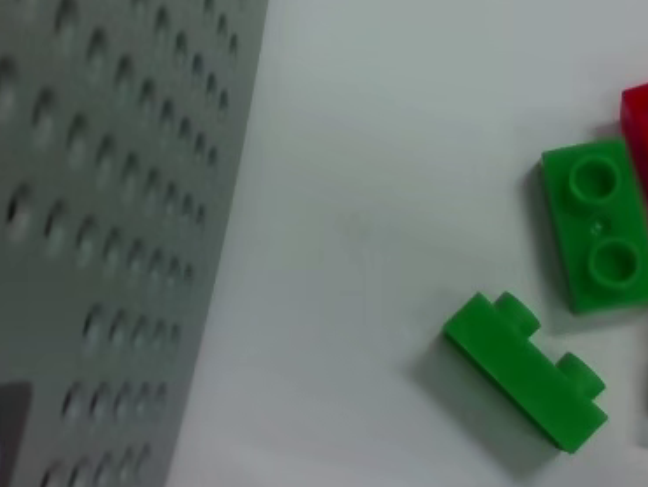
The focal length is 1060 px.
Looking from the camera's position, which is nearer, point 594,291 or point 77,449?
point 77,449

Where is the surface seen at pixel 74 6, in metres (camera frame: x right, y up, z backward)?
(-0.026, 0.025, -0.110)

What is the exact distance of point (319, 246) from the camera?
20.9cm

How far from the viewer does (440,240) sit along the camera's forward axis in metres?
0.21

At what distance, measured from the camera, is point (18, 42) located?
9.9cm

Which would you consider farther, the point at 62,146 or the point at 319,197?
the point at 319,197

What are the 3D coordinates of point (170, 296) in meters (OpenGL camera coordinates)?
(-0.024, -0.008, -0.166)

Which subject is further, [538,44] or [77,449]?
[538,44]

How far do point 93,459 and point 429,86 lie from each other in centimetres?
10.3

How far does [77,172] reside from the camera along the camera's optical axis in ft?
0.39

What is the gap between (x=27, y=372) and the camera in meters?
0.12

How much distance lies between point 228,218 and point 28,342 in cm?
8.4

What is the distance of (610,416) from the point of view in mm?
200

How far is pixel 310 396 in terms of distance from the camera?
206 mm

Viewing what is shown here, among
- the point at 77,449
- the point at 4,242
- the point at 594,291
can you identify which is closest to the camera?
the point at 4,242

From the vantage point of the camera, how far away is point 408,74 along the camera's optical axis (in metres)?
0.21

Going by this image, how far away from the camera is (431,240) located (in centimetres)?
20.7

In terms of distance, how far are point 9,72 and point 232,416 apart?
0.394ft

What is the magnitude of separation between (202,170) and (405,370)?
0.06 m

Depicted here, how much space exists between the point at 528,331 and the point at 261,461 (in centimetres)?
5.6

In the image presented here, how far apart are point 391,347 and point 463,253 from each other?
0.02m

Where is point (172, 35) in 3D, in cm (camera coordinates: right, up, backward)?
(-2.1, 2.8, -14.3)

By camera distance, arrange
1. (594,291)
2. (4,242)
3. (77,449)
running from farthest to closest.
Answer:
(594,291) > (77,449) > (4,242)
